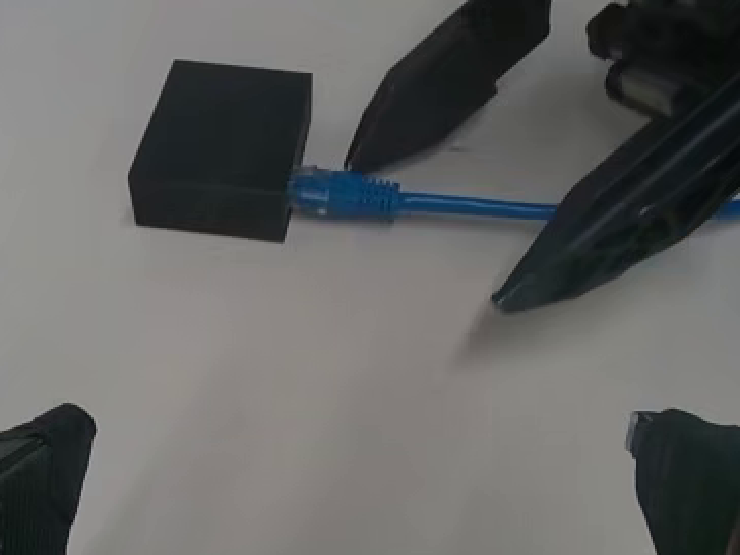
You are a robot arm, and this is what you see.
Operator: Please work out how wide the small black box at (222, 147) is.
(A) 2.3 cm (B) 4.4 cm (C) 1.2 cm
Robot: (B) 4.4 cm
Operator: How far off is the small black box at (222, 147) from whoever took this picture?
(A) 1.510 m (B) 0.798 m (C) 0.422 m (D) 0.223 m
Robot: (D) 0.223 m
